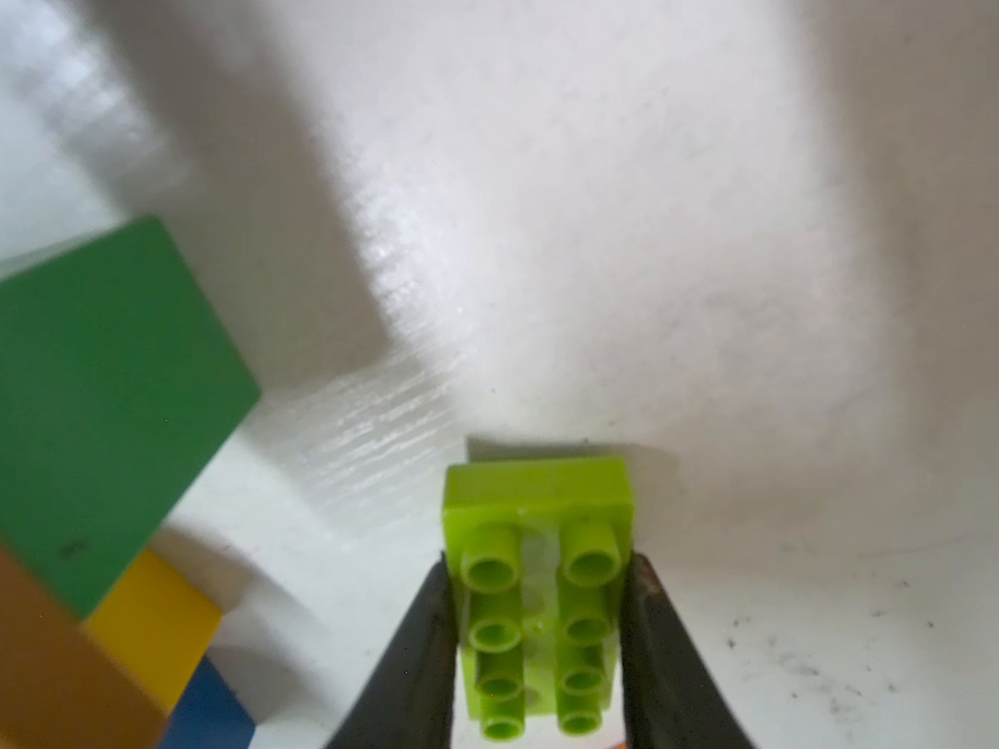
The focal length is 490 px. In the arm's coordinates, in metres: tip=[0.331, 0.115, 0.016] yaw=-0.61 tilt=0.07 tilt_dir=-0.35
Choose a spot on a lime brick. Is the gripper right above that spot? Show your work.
Lime brick: pixel (538, 496)
Spot straight below the gripper: (529, 593)
Offset right in the picture ≈ 0.002 m
Offset up in the picture ≈ 0.023 m
Picture right, in the arm's axes = (cos(yaw), sin(yaw)) = (cos(-0.61), sin(-0.61)) = (0.820, -0.573)
Picture up, in the arm's axes = (-sin(yaw), cos(yaw)) = (0.573, 0.820)
Move = offset right * picture right + offset up * picture up = 0.002 * (0.820, -0.573) + 0.023 * (0.573, 0.820) = (0.015, 0.018) m
Goal = tip + move = (0.331, 0.115) + (0.015, 0.018) = (0.346, 0.133) m
Distance to move = sqrt(0.015^2 + 0.018^2) = 0.023 m
Lined up (within 0.02 m)? 0.023 >= 0.02, so no
